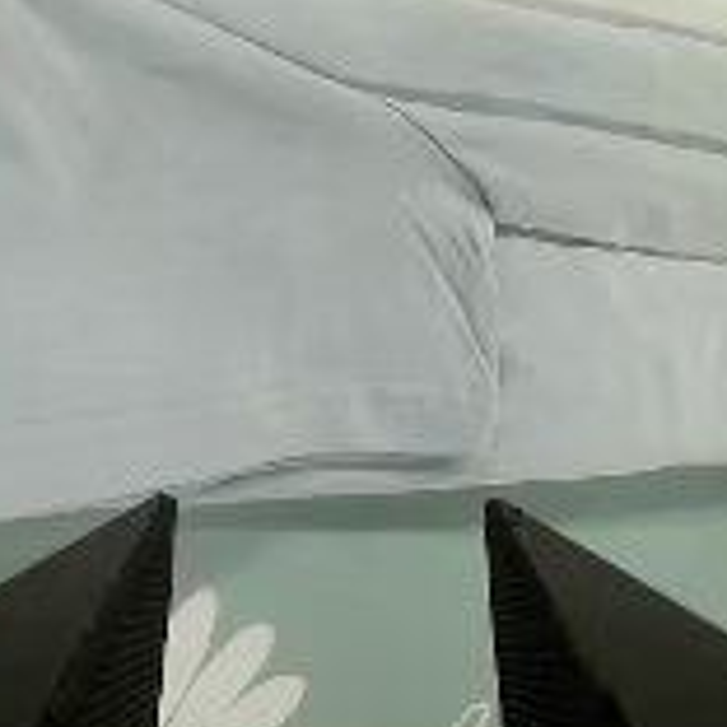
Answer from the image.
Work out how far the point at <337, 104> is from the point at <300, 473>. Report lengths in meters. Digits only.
0.116

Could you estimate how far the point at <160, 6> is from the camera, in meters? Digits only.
0.325

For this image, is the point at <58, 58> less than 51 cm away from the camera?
Yes.

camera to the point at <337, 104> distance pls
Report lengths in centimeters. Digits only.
35.2

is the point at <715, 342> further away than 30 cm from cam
Yes.

